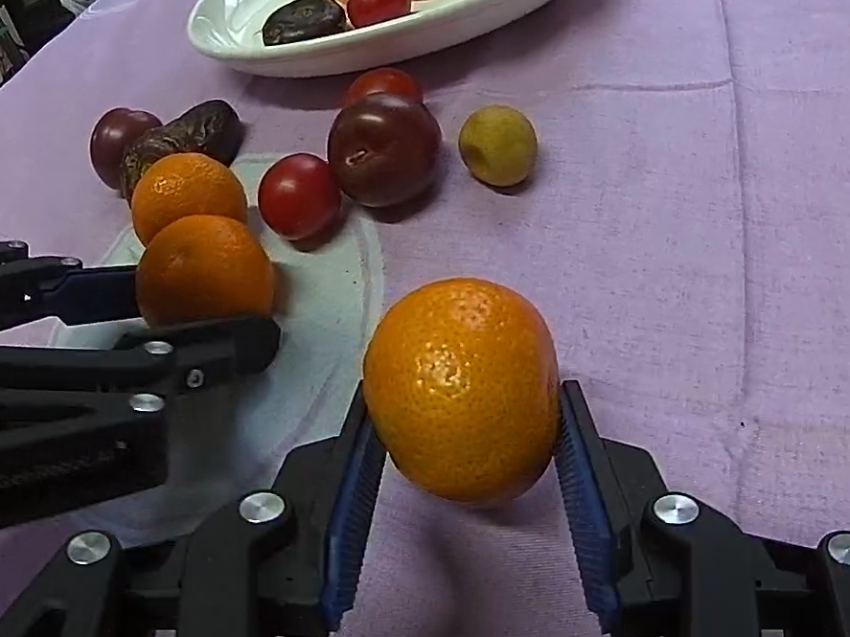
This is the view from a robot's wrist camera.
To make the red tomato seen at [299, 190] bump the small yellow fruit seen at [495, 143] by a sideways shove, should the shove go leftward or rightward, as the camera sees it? rightward
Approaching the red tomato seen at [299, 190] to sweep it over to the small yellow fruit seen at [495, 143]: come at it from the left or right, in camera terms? left
